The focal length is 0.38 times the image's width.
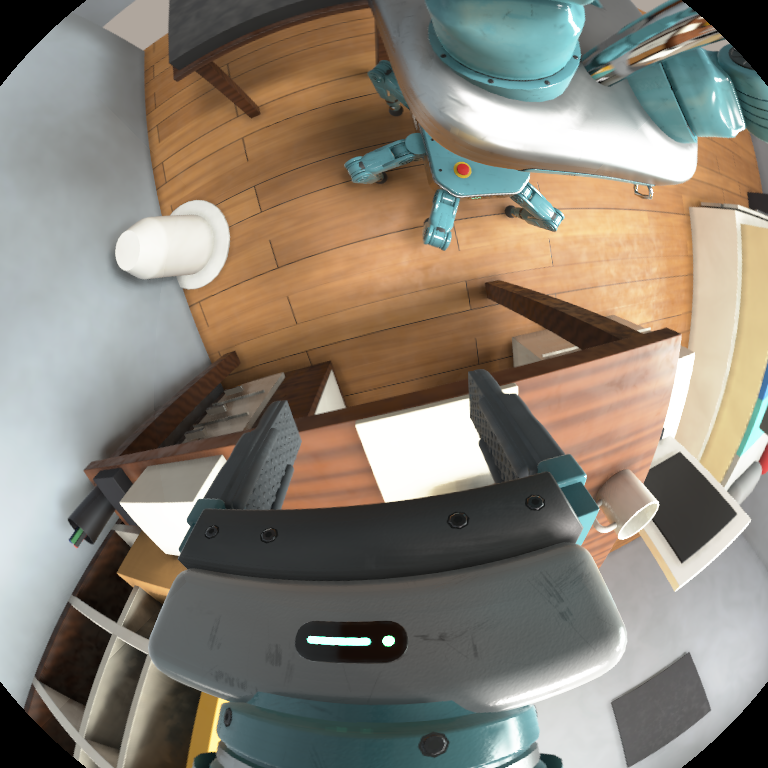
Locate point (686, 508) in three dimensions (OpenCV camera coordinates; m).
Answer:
(0.826, 0.340, 0.436)

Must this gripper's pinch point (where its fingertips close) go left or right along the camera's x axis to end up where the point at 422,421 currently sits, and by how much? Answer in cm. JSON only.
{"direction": "right", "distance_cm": 4.3}

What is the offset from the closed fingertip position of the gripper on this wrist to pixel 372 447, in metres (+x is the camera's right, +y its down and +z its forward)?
(-0.010, 0.057, 0.167)

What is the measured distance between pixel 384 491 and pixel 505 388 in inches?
7.56

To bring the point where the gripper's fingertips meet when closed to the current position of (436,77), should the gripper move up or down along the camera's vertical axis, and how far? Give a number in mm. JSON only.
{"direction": "up", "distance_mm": 309}

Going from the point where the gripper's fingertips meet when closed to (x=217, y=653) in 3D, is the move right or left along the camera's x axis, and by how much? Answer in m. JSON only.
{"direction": "left", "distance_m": 0.028}

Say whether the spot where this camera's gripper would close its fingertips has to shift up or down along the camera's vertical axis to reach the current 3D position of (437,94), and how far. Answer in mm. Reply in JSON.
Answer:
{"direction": "up", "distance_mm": 295}

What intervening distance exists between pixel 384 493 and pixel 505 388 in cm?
19.5

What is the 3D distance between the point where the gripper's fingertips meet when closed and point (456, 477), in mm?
235

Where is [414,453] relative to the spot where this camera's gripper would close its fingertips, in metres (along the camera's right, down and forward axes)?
(0.037, 0.066, 0.172)

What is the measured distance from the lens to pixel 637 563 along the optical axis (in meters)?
1.71

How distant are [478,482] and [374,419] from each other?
0.538 ft

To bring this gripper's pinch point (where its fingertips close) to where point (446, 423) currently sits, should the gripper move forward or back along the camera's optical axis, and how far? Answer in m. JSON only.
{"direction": "forward", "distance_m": 0.155}

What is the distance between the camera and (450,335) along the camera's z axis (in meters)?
1.06

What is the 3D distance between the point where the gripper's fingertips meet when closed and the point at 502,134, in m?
0.29

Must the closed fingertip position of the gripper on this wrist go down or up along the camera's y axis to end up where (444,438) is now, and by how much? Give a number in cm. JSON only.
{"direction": "down", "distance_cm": 4.7}

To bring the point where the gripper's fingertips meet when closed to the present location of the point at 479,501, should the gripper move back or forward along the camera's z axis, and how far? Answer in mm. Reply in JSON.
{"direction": "back", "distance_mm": 94}

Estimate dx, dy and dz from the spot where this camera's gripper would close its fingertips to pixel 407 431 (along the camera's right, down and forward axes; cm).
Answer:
(2.8, 3.8, 15.9)

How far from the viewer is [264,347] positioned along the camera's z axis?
106.7 centimetres

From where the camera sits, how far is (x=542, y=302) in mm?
603
